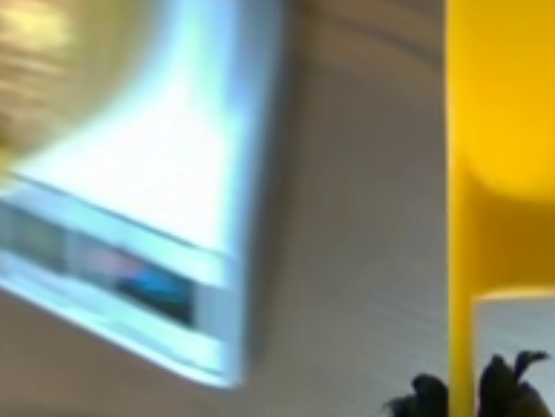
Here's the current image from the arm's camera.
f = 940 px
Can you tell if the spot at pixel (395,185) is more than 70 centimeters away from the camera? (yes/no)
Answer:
No
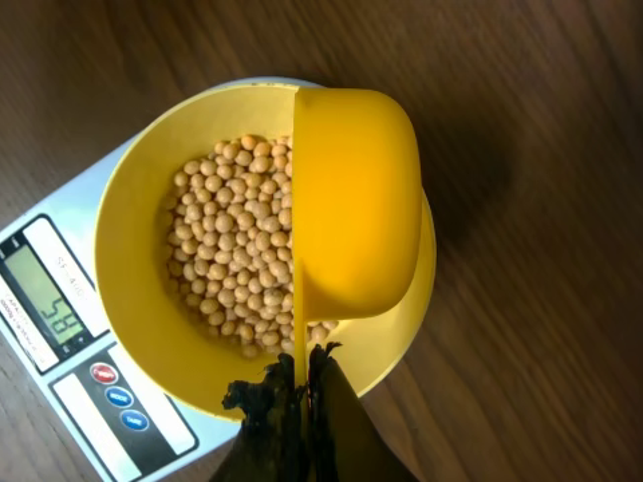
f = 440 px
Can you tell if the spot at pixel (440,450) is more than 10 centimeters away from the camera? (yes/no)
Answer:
Yes
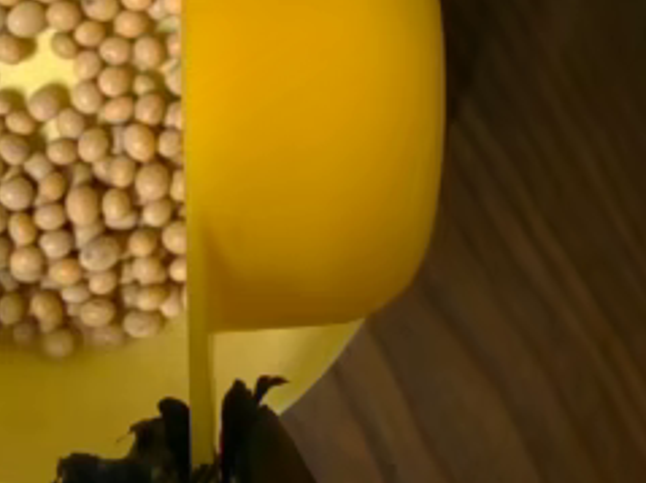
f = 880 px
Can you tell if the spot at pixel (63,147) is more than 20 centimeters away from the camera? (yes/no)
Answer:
No
